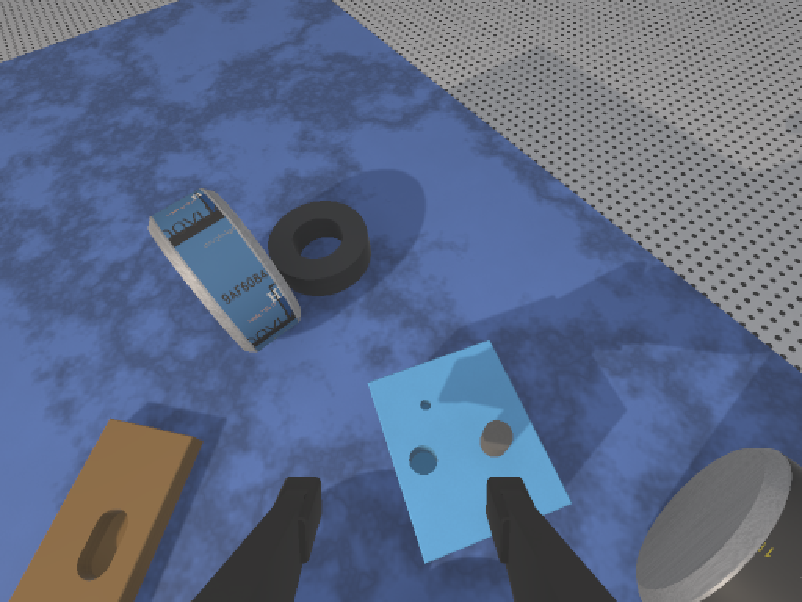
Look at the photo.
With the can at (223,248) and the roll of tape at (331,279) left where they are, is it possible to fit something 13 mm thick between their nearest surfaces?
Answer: no
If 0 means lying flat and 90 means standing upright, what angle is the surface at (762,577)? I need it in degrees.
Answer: roughly 26°
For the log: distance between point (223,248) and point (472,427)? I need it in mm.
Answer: roughly 131 mm
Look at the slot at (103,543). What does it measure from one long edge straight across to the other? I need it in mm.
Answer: roughly 16 mm
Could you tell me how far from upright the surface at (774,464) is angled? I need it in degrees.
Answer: roughly 34°
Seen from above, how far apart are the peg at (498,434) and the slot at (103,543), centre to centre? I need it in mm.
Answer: roughly 177 mm
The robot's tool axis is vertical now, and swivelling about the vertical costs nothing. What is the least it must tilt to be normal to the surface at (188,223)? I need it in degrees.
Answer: roughly 2°
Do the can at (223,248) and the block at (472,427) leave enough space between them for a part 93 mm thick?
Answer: no
